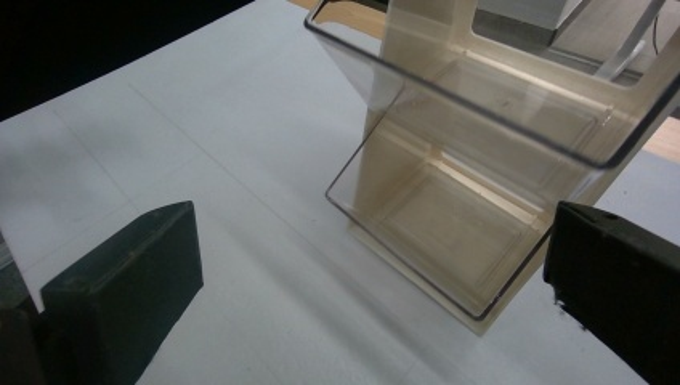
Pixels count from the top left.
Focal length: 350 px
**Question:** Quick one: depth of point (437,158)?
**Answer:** I'd say 13.9 inches.

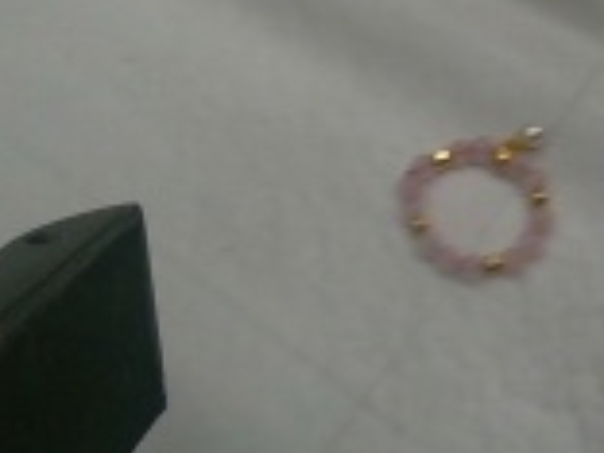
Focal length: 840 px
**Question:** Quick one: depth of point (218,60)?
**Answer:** I'd say 7.0 inches.

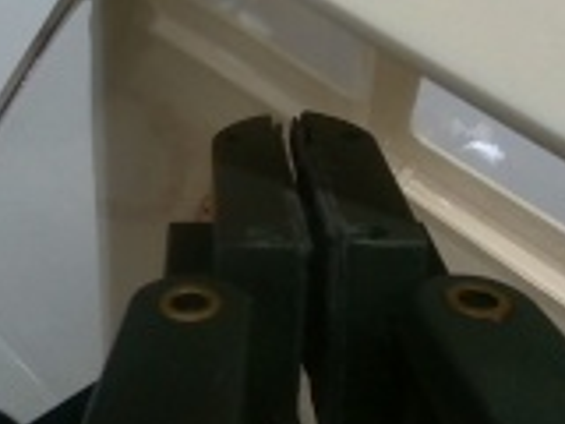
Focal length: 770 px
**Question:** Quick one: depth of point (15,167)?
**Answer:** I'd say 13.4 inches.

